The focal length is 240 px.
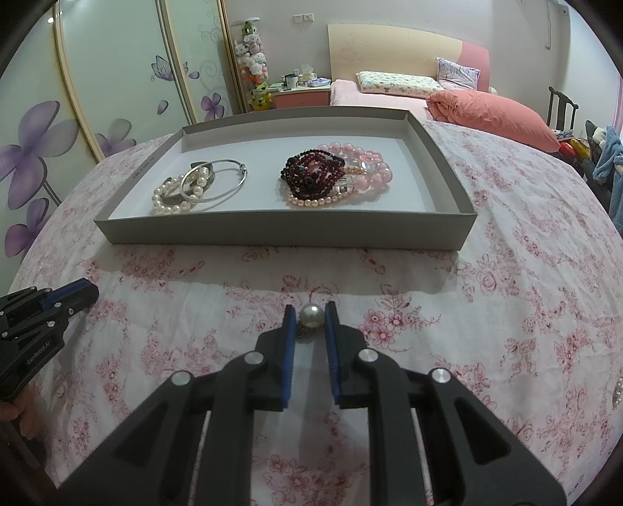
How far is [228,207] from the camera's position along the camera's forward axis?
198 millimetres

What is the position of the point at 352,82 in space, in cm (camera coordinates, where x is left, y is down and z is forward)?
(-34.5, -141.7, 158.9)

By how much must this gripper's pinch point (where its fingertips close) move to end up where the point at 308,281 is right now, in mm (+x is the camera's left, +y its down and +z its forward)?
(2, -20, 16)

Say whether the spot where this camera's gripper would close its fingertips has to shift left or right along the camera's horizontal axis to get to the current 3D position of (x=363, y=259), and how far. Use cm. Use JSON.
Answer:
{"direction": "right", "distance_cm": 3.3}

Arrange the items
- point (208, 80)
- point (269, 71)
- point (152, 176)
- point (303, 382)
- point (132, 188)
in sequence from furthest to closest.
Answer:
point (269, 71) > point (208, 80) > point (152, 176) > point (132, 188) > point (303, 382)

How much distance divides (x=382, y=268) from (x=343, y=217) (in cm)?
4.2

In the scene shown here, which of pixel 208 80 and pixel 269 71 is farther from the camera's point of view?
pixel 269 71

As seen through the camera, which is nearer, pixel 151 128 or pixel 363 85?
pixel 151 128

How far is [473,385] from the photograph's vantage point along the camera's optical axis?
9.1 cm

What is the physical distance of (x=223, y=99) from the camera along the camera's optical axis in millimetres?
1627

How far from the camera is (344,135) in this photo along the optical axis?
10.55 inches

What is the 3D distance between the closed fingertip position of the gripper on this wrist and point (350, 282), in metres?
0.03

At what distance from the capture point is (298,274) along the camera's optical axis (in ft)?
0.49

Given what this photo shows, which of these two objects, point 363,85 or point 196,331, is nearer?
point 196,331

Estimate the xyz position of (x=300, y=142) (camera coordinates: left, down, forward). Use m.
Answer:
(0.012, -0.133, 0.264)

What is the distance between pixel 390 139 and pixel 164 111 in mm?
1420

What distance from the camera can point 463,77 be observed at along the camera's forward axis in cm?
129.0

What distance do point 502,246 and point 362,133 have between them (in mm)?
208

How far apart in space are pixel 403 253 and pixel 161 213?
0.22 meters

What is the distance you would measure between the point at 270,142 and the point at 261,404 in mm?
283

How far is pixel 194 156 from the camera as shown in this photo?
28.2cm

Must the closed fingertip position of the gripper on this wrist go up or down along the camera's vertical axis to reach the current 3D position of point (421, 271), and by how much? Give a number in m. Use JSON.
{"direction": "up", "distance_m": 0.025}

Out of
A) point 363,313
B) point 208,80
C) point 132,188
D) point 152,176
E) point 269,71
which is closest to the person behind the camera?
point 363,313

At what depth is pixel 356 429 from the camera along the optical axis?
89mm

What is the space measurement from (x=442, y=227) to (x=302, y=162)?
129 millimetres

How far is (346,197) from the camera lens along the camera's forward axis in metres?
0.19

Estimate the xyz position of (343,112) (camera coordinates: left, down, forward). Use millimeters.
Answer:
(-42, -179, 264)
